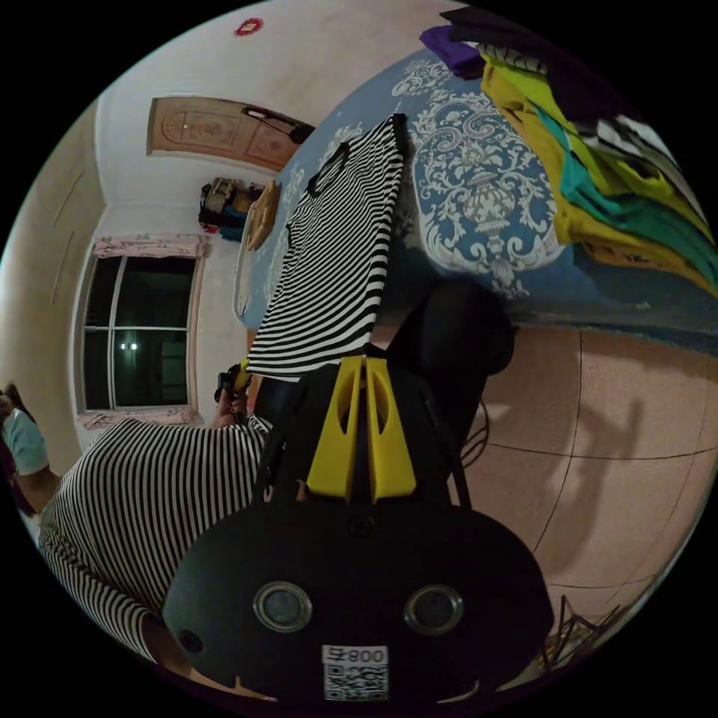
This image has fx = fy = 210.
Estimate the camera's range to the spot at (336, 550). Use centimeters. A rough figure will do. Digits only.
4

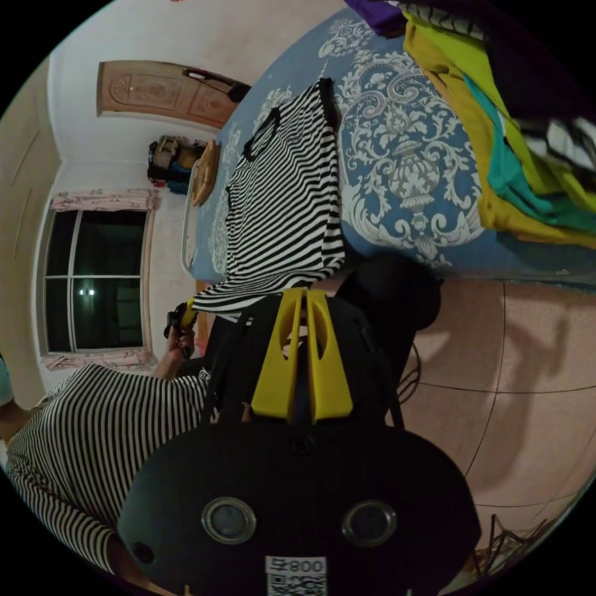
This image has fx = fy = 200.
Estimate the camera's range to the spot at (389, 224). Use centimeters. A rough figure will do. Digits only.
24

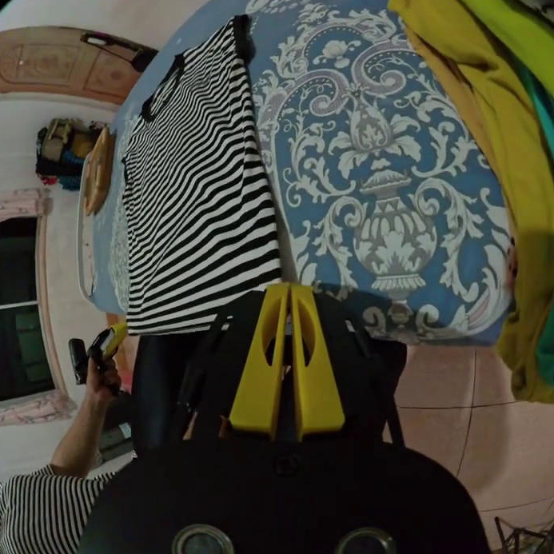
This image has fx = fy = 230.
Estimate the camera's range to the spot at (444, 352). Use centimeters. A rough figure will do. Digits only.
58

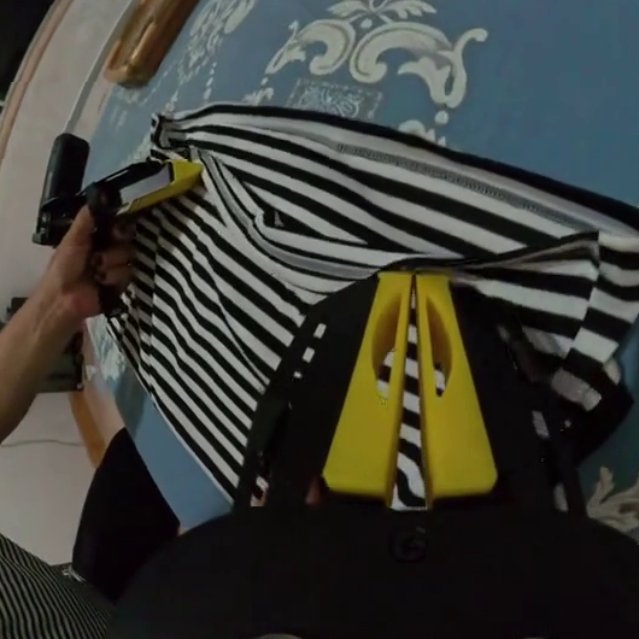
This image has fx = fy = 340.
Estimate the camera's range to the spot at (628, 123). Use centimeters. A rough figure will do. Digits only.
13

